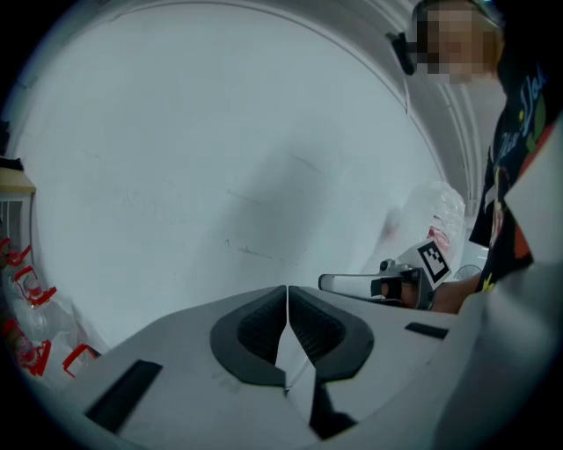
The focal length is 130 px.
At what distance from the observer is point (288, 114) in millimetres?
354

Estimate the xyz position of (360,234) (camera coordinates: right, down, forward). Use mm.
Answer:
(287, 37, 447)

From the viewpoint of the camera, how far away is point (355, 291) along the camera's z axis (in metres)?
0.138

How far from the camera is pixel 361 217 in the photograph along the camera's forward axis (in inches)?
17.53

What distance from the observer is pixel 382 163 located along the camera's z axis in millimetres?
468

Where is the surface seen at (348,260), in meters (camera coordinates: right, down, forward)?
(0.239, 0.131, 0.440)

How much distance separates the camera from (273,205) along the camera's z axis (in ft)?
1.175

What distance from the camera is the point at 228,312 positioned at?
64mm

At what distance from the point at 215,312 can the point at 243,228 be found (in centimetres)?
28.7

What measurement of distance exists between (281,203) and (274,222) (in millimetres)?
57

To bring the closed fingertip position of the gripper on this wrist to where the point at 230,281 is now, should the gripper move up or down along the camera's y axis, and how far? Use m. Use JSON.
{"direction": "down", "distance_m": 0.106}

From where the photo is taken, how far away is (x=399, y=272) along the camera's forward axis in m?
0.132

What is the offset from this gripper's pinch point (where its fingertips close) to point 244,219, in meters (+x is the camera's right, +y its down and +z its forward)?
(-0.107, -0.067, 0.228)

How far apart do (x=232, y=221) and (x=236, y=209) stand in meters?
0.033

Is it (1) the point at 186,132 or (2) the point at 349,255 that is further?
(2) the point at 349,255

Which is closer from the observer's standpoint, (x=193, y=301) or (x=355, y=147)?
(x=193, y=301)

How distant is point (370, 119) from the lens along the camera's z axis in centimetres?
44.5

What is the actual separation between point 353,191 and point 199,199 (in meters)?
0.480

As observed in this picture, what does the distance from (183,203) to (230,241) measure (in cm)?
15.5

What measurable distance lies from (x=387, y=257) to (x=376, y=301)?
0.527 m

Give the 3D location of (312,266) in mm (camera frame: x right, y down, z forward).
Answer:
(96, 134, 402)

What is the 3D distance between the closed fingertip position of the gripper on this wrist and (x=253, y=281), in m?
0.283

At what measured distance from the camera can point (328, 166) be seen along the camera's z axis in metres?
0.399

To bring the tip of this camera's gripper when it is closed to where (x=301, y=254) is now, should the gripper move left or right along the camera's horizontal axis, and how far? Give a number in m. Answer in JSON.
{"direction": "right", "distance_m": 0.049}
